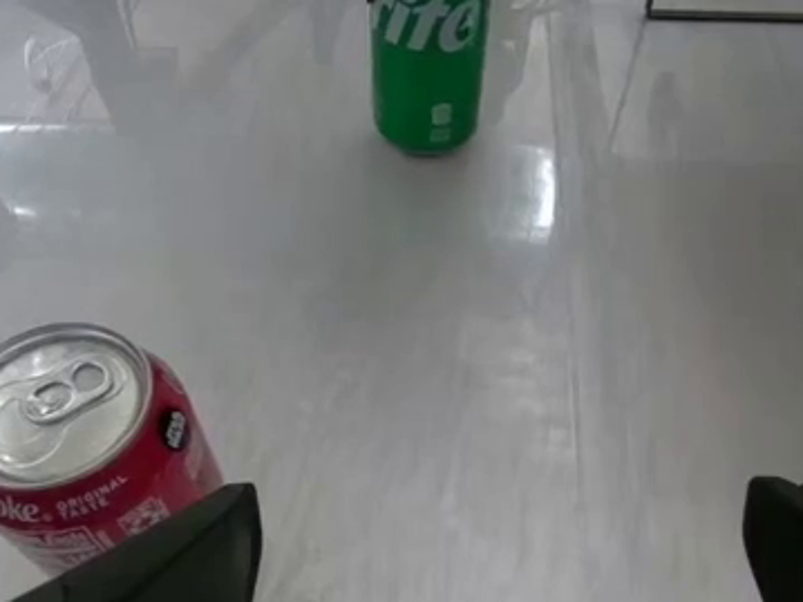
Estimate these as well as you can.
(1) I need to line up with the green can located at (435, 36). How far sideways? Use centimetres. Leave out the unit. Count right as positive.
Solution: -1.2
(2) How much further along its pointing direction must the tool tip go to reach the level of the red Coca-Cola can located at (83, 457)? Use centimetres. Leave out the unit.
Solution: 7.8
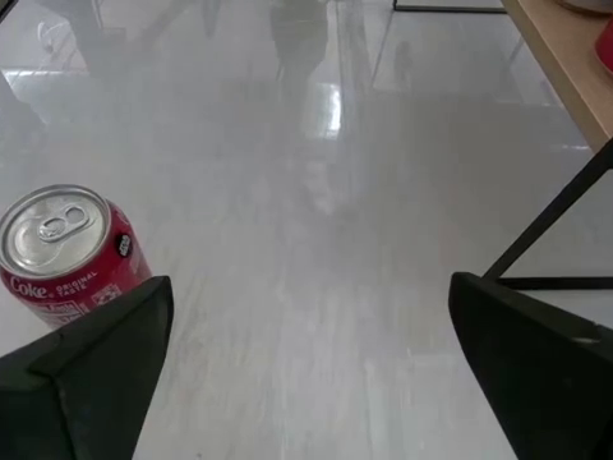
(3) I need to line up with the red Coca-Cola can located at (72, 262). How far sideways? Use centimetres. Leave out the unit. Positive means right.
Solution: -10.3
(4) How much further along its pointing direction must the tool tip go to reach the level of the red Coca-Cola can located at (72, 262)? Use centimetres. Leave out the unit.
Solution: 7.7
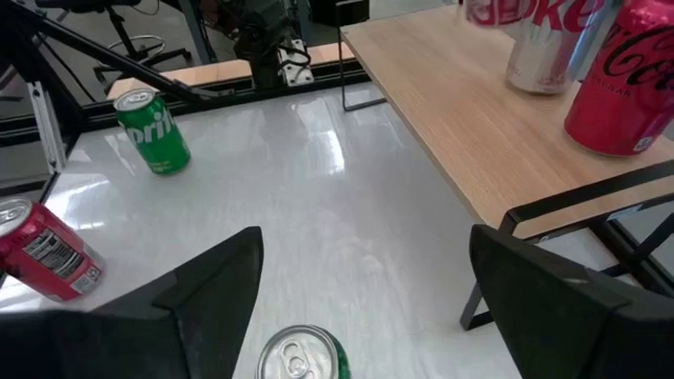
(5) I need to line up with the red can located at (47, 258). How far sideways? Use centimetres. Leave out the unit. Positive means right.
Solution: -31.1
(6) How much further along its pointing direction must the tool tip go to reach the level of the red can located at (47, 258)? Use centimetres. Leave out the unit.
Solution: 20.8
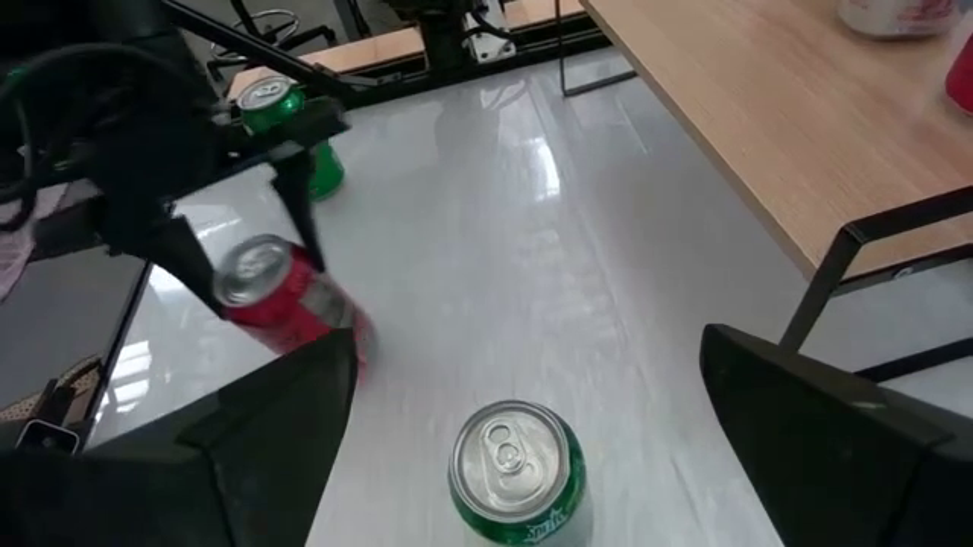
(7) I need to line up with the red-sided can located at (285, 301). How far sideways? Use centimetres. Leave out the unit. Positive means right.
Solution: -13.2
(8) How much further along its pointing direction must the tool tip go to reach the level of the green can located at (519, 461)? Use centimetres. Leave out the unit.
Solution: 8.2
